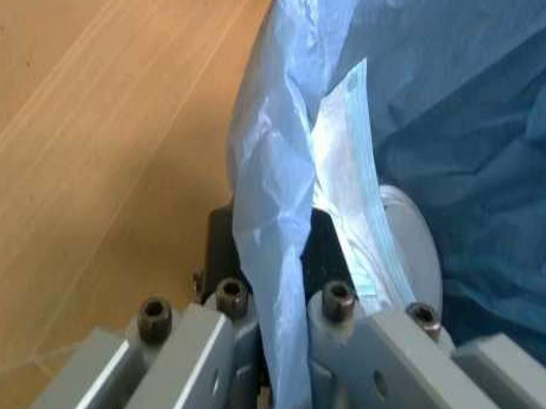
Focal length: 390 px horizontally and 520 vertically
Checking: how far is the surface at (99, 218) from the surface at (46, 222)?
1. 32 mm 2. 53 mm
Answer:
2. 53 mm
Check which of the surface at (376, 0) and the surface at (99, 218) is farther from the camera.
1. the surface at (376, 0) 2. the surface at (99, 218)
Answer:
2. the surface at (99, 218)
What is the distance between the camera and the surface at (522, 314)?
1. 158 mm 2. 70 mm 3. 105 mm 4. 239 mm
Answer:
4. 239 mm
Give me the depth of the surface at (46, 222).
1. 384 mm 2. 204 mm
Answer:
1. 384 mm
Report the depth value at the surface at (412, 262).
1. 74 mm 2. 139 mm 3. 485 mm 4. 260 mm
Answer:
4. 260 mm
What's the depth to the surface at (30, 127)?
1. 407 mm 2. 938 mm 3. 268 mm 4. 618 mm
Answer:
1. 407 mm
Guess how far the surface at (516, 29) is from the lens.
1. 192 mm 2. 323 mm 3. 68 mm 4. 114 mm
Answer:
1. 192 mm
